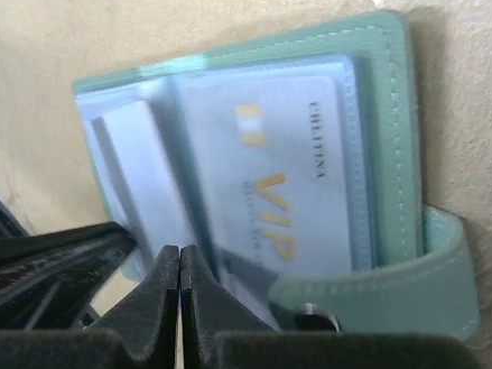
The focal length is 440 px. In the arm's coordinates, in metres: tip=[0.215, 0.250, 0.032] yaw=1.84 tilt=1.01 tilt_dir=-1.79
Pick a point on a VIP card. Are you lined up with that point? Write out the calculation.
VIP card: pixel (288, 180)
Spot straight below the gripper: (208, 243)
Error right in the image: about 0.034 m
Error up in the image: about 0.036 m
Image right, in the arm's axes = (cos(yaw), sin(yaw)) = (cos(1.84), sin(1.84)) = (-0.266, 0.964)
Image up, in the arm's axes = (-sin(yaw), cos(yaw)) = (-0.964, -0.266)
Move = error right * image right + error up * image up = 0.034 * (-0.266, 0.964) + 0.036 * (-0.964, -0.266) = (-0.044, 0.023) m
Target = tip + move = (0.215, 0.250) + (-0.044, 0.023) = (0.171, 0.273) m
Length of the move = sqrt((-0.044)^2 + 0.023^2) = 0.050 m
Lined up (within 0.02 m)? 0.050 >= 0.02, so no
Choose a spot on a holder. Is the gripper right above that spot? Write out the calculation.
Holder: pixel (389, 135)
Spot straight below the gripper: (208, 243)
Error right in the image: about 0.055 m
Error up in the image: about 0.054 m
Image right, in the arm's axes = (cos(yaw), sin(yaw)) = (cos(1.84), sin(1.84)) = (-0.266, 0.964)
Image up, in the arm's axes = (-sin(yaw), cos(yaw)) = (-0.964, -0.266)
Move = error right * image right + error up * image up = 0.055 * (-0.266, 0.964) + 0.054 * (-0.964, -0.266) = (-0.067, 0.039) m
Target = tip + move = (0.215, 0.250) + (-0.067, 0.039) = (0.148, 0.289) m
Length of the move = sqrt((-0.067)^2 + 0.039^2) = 0.078 m
Lined up (within 0.02 m)? 0.078 >= 0.02, so no
